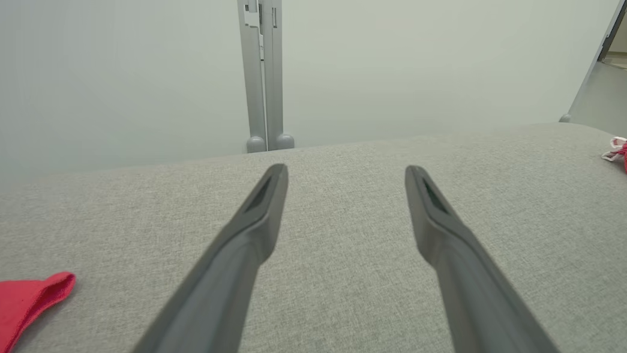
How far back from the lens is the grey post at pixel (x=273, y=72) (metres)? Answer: Approximately 0.598 m.
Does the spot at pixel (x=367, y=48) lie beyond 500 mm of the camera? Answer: Yes.
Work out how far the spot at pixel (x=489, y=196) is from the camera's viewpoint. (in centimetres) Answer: Approximately 28.9 cm.
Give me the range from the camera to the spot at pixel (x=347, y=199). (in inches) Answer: Approximately 11.0 in.
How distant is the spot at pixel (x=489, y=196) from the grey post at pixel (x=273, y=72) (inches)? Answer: Approximately 18.4 in.
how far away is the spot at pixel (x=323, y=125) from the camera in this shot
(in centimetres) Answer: Approximately 69.1 cm.
